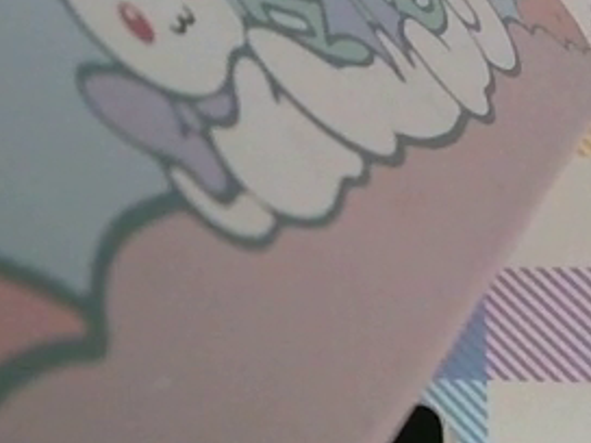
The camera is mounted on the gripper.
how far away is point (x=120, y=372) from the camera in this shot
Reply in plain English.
Point (x=120, y=372) is at a depth of 51 millimeters.
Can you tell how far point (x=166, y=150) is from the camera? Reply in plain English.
From the viewpoint of this photo, point (x=166, y=150) is 60 millimeters away.
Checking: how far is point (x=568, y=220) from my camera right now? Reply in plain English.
The range from the camera to point (x=568, y=220) is 692 millimeters.
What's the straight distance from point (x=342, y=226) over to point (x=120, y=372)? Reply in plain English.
Measured point to point, point (x=342, y=226) and point (x=120, y=372) are 26 millimeters apart.
